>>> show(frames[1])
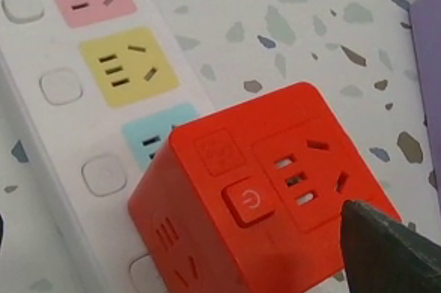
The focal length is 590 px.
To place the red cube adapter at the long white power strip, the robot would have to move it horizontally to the left in the image.
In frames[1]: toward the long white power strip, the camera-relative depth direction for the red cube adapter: farther
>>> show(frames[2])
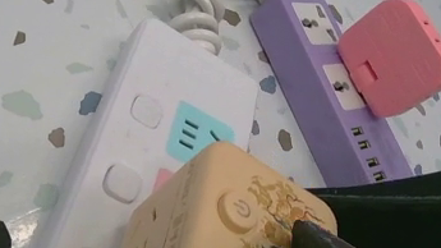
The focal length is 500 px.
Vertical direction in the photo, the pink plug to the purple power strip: down.
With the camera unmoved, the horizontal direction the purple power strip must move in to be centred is left.
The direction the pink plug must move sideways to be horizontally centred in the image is left.
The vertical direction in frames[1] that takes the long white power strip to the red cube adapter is down.
